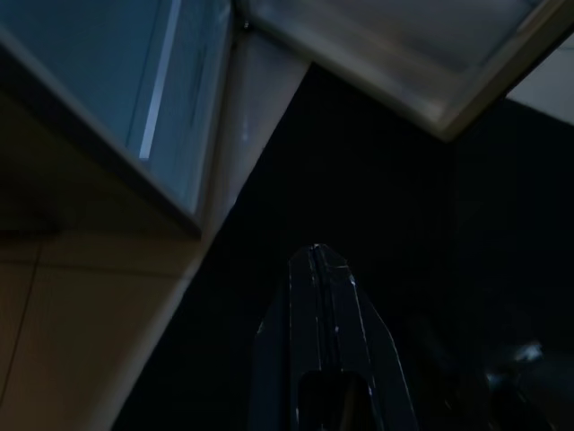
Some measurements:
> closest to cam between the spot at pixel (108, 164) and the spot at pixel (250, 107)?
spot at pixel (108, 164)
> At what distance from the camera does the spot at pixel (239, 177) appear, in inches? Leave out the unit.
29.9
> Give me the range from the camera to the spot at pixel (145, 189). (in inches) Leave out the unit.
17.1
